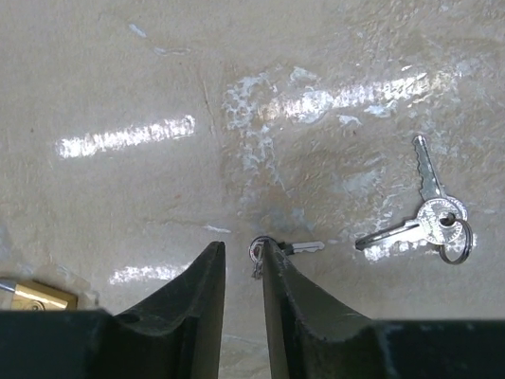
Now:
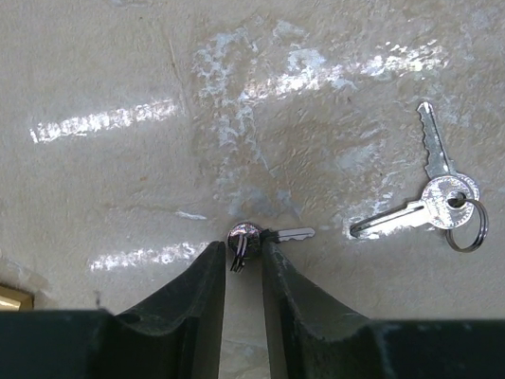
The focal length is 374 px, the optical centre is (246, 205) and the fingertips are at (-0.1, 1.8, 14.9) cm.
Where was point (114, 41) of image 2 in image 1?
[157, 82]
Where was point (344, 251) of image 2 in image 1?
[350, 263]
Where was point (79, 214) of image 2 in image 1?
[120, 226]
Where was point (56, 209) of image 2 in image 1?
[101, 222]
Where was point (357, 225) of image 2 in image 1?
[362, 240]
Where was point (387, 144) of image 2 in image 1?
[387, 171]
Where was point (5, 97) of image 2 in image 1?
[63, 126]
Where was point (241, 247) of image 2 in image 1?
[260, 257]
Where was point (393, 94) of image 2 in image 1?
[392, 128]
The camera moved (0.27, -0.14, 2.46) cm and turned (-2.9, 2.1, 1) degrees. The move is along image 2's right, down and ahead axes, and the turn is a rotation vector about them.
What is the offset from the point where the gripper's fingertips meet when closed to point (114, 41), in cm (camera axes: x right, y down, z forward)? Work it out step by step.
Match in image 1: (157, 82)
Lens distortion: small
Corrected for the turn = (157, 82) rotated by (2.9, -2.1, -1) degrees = (138, 61)
Disparity in x = 138 - 114 = 24 px
Pixels from centre = 138 - 246 = -108 px
Depth = (focal length * move right - pixels from centre * move ahead) / disparity = (374 * 0.27 - (-108) * 2.46) / 24 = (100.98 - (-265.68)) / 24 = 366.66 / 24 = 15.3 cm
Right of the camera = (x - centre x) * depth / focal length = (114 - 246) * 15.3 / 374 = -5.4 cm
Down from the camera = (y - centre y) * depth / focal length = (41 - 205) * 15.3 / 374 = -6.7 cm
Offset = (right, down, depth) - fingertips = (-5.4, -6.7, 15.3) - (-0.1, 1.8, 14.9) = (-5.3, -8.5, 0.4) cm
Between the fingers? no
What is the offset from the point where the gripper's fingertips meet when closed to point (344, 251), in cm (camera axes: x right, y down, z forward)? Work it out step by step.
Match in image 1: (350, 263)
Lens distortion: small
Corrected for the turn = (350, 263) rotated by (2.9, -2.1, -1) degrees = (336, 242)
Disparity in y = 242 - 251 = -9 px, too small to triangulate
Depth by eye: about 14.9 cm
Right of the camera = (x - centre x) * depth / focal length = (344 - 246) * 14.9 / 374 = 3.9 cm
Down from the camera = (y - centre y) * depth / focal length = (251 - 205) * 14.9 / 374 = 1.8 cm
Offset = (right, down, depth) - fingertips = (3.9, 1.8, 14.9) - (-0.1, 1.8, 14.9) = (4.0, 0.0, 0.0) cm
Between the fingers? maybe
